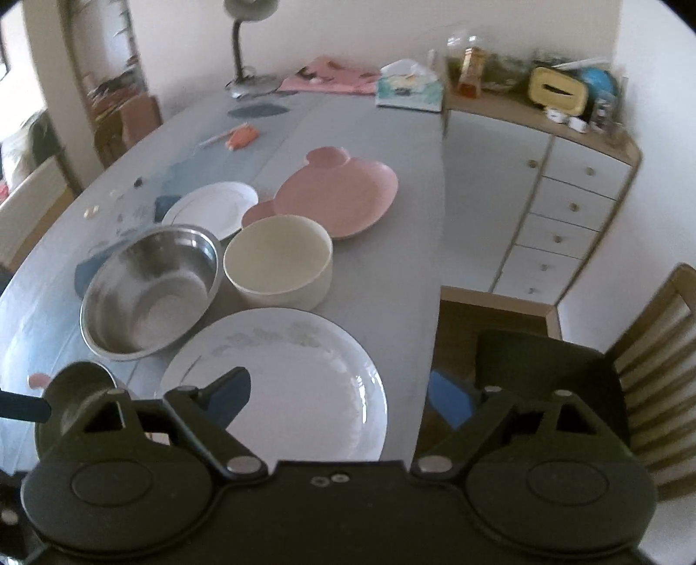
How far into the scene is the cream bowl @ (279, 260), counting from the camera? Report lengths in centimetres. About 36.3 centimetres
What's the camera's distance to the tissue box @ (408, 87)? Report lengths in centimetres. About 65.7 centimetres
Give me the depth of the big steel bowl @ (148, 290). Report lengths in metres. About 0.375 metres
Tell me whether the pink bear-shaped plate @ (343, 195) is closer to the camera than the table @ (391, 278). No
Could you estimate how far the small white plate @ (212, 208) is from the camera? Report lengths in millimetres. About 473 millimetres
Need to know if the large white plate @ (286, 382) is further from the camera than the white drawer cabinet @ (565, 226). No
